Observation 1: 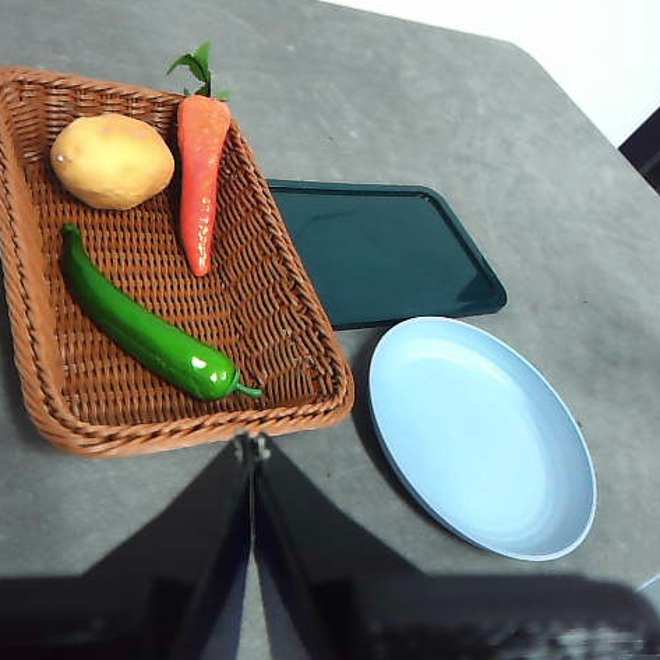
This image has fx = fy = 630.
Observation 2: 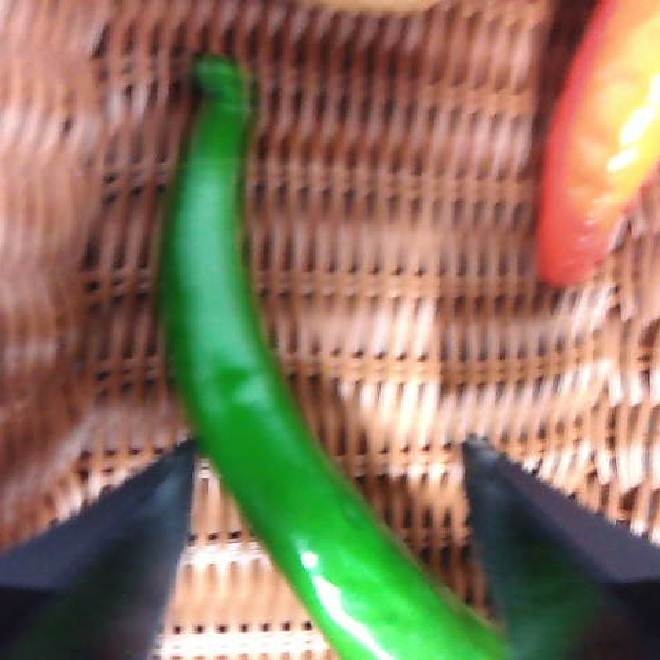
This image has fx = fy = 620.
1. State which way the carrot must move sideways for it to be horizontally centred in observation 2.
left
